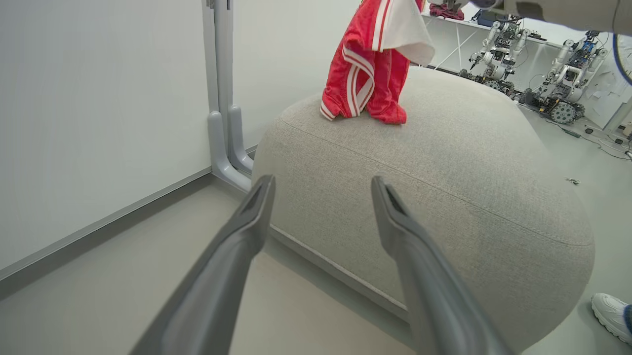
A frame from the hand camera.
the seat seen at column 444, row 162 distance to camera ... 35.7 cm
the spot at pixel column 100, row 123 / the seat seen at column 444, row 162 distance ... 58.2 cm
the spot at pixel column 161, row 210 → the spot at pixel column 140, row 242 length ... 10.6 cm
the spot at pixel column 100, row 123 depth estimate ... 41.3 cm
